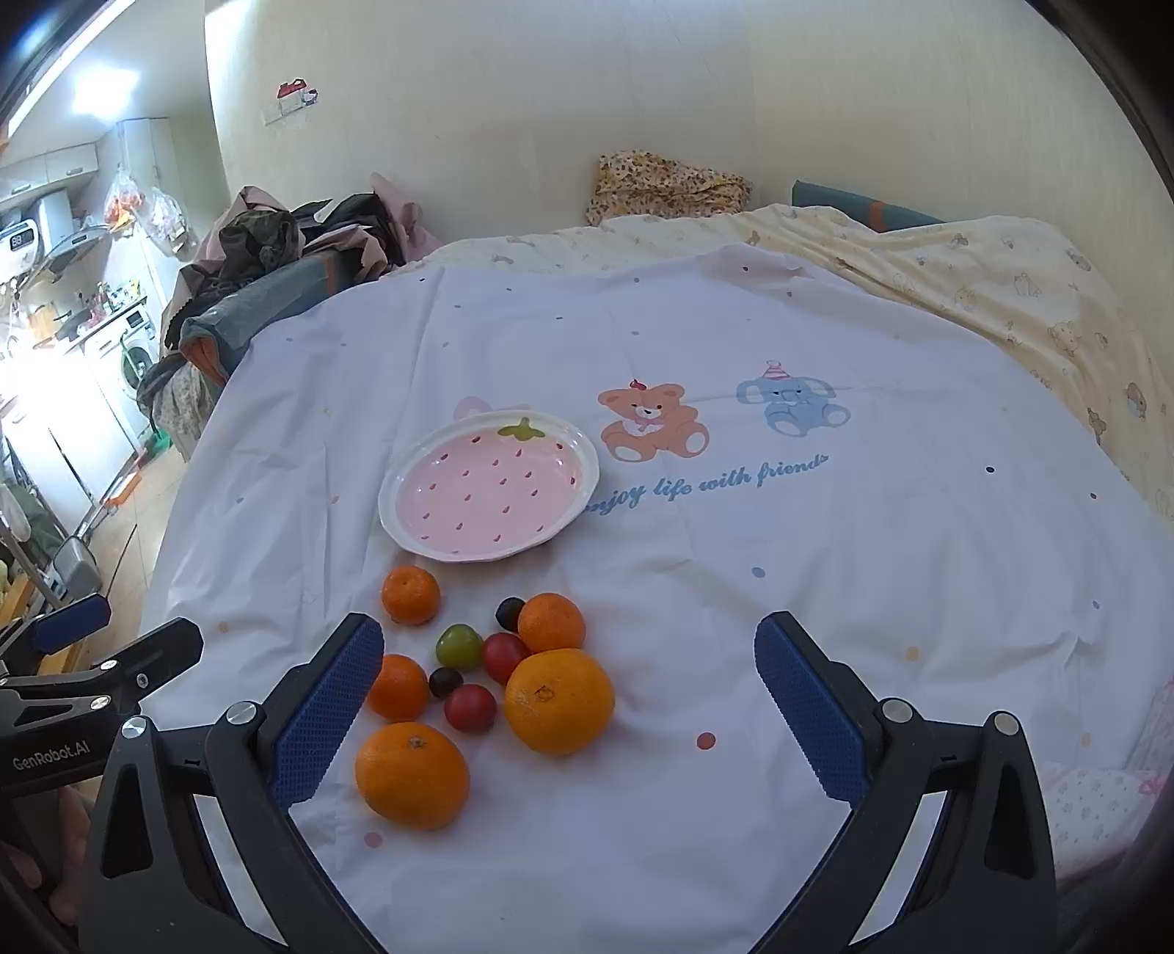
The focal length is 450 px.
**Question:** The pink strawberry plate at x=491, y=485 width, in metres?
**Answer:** Approximately 0.199 metres.

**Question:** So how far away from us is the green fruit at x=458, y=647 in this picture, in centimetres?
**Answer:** It's roughly 27.8 centimetres from the lens.

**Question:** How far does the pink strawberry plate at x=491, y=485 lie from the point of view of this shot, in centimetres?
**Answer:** About 42.6 centimetres from the camera.

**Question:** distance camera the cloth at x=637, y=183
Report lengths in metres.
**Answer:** I'd estimate 1.334 metres.

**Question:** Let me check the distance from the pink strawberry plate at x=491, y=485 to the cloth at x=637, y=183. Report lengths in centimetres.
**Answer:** I'd say 144.5 centimetres.

